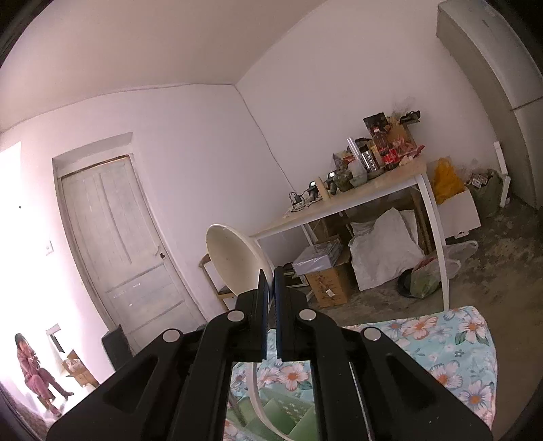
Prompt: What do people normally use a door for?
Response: Entering or leaving a room.

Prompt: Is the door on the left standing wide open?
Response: No, it's closed.

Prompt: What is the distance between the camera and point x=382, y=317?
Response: ~0.97 m.

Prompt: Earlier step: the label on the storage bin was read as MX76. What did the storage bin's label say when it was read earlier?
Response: The storage bin's label said MX76.

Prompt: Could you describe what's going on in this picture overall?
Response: A tilted view of an indoor room shows black gripper fingers at the bottom, by a long white spoon-like utensil and a green object on a floral cloth. Behind them is a cluttered white table with bags and boxes underneath, on a grey floor. The walls are plain and white, with a closed door on the left.

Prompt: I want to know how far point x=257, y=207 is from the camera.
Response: ~2.27 m.

